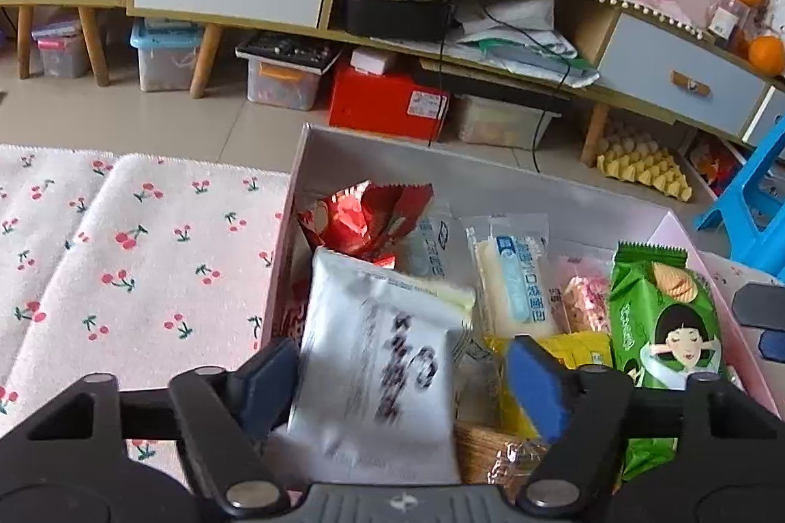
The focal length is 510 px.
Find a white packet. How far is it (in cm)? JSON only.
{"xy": [521, 301], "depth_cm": 23.7}
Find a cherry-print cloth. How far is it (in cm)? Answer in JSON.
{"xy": [13, 270], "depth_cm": 19.3}
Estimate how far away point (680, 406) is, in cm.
8.1
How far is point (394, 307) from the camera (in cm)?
15.0
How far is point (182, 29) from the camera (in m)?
0.876
